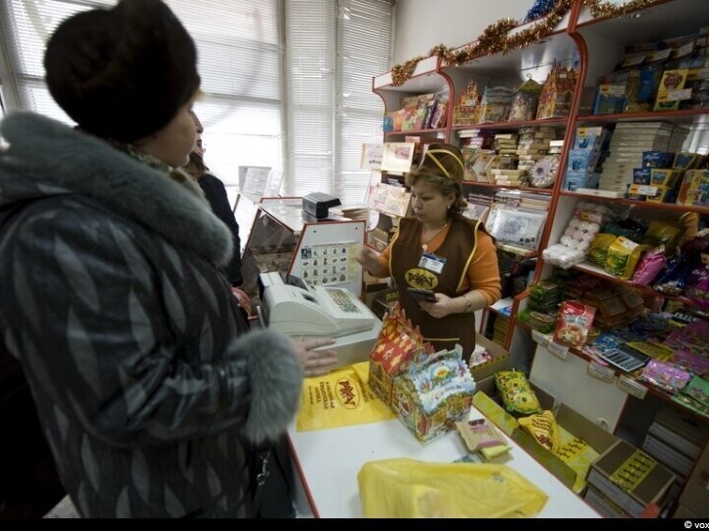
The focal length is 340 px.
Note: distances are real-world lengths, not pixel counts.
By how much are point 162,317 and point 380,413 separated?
2.51 feet

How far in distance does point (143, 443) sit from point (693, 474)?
88.1 inches

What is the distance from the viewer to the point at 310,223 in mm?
1767

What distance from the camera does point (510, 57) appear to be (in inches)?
90.2

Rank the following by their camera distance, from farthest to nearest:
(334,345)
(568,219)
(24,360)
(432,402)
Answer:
(568,219) → (334,345) → (432,402) → (24,360)

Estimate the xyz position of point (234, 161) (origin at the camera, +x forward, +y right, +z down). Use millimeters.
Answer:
(3705, -1300, -1135)

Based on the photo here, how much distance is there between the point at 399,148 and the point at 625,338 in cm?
231

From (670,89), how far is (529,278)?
4.39 feet

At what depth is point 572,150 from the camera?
1948 mm

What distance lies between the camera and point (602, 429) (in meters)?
1.87

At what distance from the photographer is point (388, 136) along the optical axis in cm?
366

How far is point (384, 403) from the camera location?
113cm

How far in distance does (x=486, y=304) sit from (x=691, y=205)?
43.3 inches

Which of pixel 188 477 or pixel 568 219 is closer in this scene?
pixel 188 477

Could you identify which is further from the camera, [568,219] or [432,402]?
[568,219]

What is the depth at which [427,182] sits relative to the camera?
153 centimetres

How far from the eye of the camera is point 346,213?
7.66ft

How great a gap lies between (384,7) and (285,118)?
1684 mm

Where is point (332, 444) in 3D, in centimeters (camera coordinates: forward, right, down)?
(100, -6, 53)

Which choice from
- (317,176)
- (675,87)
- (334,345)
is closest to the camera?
(334,345)

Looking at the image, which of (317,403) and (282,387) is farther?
(317,403)

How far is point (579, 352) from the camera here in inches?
79.4

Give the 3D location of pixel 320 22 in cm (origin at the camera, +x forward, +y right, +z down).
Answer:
(352, -35, -252)
